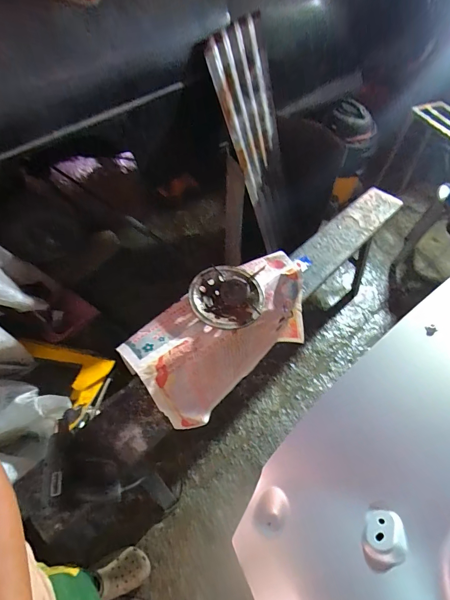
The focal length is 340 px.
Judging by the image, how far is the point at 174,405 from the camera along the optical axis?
90.1 centimetres

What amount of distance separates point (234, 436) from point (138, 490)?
395 millimetres

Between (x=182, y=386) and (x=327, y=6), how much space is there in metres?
1.707

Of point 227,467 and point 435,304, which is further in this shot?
point 227,467

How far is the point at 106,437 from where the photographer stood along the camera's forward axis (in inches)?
36.88

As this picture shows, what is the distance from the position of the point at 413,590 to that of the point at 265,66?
1393 millimetres

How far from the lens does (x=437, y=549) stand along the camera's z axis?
1.326ft

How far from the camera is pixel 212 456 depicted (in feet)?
4.303

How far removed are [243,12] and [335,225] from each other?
81.8 centimetres

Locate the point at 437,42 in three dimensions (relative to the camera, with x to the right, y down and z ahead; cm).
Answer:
(111.9, -135.7, 181.3)

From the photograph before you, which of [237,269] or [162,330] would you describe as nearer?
[162,330]

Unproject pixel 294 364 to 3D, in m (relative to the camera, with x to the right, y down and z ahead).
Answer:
(0.317, 0.295, 1.561)

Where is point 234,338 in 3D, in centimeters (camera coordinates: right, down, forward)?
(2.7, 11.0, 97.2)

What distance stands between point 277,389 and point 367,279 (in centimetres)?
83.9

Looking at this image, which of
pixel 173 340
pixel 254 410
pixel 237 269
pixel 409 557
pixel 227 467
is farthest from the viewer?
pixel 254 410

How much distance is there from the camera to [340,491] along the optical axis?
1.636 feet

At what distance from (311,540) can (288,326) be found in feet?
2.442

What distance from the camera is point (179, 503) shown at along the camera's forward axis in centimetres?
122.7

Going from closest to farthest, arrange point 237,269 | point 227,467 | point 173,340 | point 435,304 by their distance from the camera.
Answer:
point 435,304 → point 173,340 → point 237,269 → point 227,467

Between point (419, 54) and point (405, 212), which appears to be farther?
point (405, 212)

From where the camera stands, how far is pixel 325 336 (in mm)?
1659

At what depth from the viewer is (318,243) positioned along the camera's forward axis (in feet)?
4.692

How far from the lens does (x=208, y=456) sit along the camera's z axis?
1.310 metres
